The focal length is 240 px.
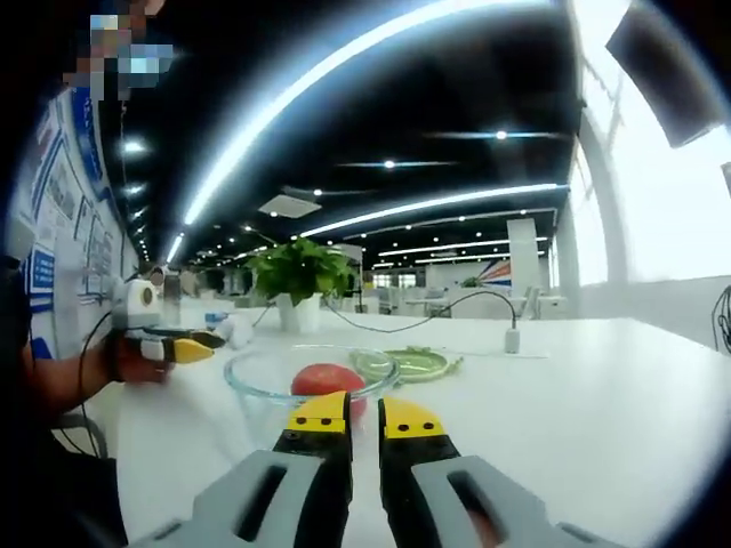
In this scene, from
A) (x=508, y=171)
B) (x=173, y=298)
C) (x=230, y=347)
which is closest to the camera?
(x=230, y=347)

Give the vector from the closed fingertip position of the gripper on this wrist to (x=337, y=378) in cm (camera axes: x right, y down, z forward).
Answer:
(-4.8, 3.1, 7.5)

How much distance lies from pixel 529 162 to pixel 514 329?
380.5 centimetres

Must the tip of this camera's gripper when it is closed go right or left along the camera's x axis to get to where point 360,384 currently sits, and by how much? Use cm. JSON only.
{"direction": "left", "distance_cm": 2.8}

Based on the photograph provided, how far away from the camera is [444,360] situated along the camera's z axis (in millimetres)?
407

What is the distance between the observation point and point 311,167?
10.866 feet

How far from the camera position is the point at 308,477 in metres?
0.05

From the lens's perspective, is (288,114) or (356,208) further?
(356,208)

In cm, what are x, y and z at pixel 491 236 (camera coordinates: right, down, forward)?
(273.7, -110.5, 531.2)

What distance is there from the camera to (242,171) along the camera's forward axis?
3119 mm

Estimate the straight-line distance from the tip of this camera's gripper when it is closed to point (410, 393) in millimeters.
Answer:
192

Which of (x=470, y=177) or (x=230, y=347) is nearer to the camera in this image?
(x=230, y=347)

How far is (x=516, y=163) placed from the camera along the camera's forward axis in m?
3.03

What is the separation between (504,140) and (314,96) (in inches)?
98.63

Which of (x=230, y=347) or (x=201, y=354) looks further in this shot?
(x=230, y=347)

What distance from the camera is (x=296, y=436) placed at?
67 mm

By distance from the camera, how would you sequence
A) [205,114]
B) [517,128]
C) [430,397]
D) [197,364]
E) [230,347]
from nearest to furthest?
[430,397] < [197,364] < [230,347] < [205,114] < [517,128]

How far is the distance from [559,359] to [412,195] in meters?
4.26

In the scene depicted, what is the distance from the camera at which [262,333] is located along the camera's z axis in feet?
2.26

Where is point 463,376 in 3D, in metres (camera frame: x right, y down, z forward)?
(0.133, 0.147, 0.342)

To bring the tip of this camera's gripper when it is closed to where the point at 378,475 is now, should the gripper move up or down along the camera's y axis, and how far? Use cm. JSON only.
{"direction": "down", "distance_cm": 8.4}

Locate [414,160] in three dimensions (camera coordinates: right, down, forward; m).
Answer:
(0.530, -1.811, 3.227)

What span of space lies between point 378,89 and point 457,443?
283.9cm

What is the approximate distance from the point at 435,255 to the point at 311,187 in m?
3.19

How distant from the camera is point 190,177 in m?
2.81

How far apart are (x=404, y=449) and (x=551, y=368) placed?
0.38 m

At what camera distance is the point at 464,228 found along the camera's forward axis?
538.4 cm
